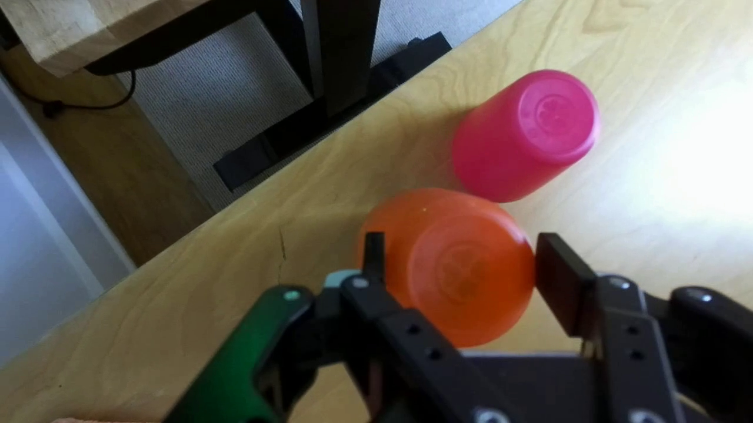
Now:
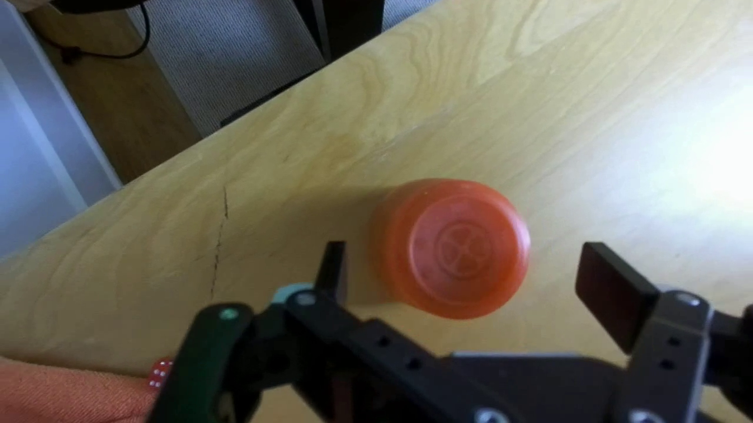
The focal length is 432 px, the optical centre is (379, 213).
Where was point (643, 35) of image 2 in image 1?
[639, 64]
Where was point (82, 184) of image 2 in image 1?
[75, 238]
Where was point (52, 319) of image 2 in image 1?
[120, 374]
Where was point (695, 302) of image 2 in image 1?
on the gripper
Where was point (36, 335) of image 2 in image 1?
[105, 391]
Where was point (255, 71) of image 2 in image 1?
[241, 112]
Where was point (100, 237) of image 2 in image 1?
[164, 288]
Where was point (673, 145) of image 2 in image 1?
[678, 158]
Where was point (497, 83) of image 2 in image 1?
hidden
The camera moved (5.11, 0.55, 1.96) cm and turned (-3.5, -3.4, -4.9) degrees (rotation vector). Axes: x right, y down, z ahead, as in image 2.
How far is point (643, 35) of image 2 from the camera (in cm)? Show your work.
Match in image 1: (639, 64)
Lens distortion: small
Without the rotation = (639, 64) rotated by (3.5, 3.4, 4.9) degrees = (696, 53)
Parallax in x = 696 - 643 = 53 px
Pixels from centre = 696 - 379 = 317 px
Depth = (focal length · move right - pixels from centre · move ahead) / parallax = (432 · 5.11 - 317 · 1.96) / 53 = (2207.52 - 621.32) / 53 = 1586.2 / 53 = 29.9 cm
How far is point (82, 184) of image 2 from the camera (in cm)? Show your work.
Match in image 1: (75, 238)
Lens distortion: small
Without the rotation = (75, 238) rotated by (3.5, 3.4, 4.9) degrees = (112, 187)
Parallax in x = 112 - 82 = 30 px
Pixels from centre = 112 - 379 = -267 px
Depth = (focal length · move right - pixels from centre · move ahead) / parallax = (432 · 5.11 - (-267) · 1.96) / 30 = (2207.52 - (-523.32)) / 30 = 2730.84 / 30 = 91.0 cm
